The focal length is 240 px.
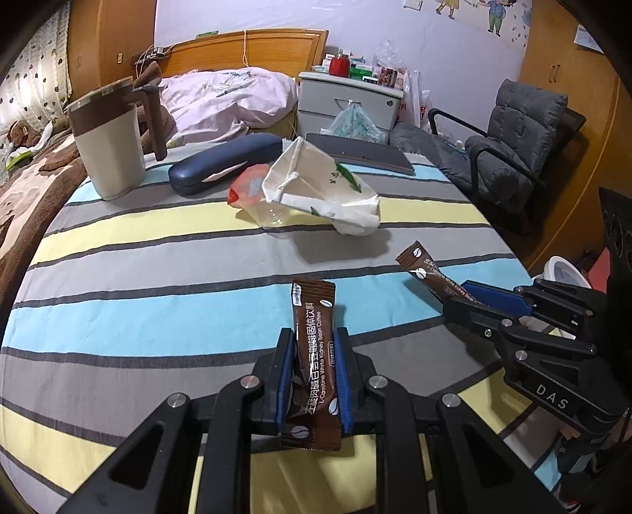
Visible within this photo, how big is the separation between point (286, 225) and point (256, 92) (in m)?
0.820

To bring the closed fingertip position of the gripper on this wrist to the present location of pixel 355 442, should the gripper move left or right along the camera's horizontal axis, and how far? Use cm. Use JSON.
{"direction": "right", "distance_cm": 2.2}

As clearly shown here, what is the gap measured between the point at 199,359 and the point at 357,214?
0.471 ft

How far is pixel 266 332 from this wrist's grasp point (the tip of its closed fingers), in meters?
0.028

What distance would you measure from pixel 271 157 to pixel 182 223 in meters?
0.143

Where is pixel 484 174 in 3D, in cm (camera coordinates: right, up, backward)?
(48.7, 27.7, -52.3)

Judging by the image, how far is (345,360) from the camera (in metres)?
0.091

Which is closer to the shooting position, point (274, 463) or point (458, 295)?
point (274, 463)

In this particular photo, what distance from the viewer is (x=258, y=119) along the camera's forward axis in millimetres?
673

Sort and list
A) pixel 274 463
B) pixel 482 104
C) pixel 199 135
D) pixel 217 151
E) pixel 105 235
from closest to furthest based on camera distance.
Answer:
1. pixel 274 463
2. pixel 105 235
3. pixel 217 151
4. pixel 199 135
5. pixel 482 104

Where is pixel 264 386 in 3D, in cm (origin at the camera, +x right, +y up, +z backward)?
(-1.7, -3.9, -7.6)

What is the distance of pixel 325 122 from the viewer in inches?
32.08

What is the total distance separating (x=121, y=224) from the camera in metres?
0.179

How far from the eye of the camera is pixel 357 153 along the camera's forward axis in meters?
0.307

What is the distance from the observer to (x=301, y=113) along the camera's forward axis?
2.672 feet

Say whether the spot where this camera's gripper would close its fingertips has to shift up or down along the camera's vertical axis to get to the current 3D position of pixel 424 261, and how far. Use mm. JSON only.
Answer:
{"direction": "up", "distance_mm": 42}

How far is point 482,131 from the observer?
69.3 cm

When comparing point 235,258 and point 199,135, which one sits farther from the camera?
point 199,135

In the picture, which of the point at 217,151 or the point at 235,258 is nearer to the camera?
the point at 235,258

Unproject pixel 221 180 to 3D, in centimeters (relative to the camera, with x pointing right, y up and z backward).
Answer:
(-9.8, 9.9, -23.6)

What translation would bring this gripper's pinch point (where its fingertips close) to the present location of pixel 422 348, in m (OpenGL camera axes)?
(0.072, -0.015, -0.011)

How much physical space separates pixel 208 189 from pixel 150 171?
0.112 metres

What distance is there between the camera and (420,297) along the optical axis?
16.9 centimetres

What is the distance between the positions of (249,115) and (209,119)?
0.579ft

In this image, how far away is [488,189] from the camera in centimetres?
51.8

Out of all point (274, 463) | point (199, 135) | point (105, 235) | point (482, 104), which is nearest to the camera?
point (274, 463)
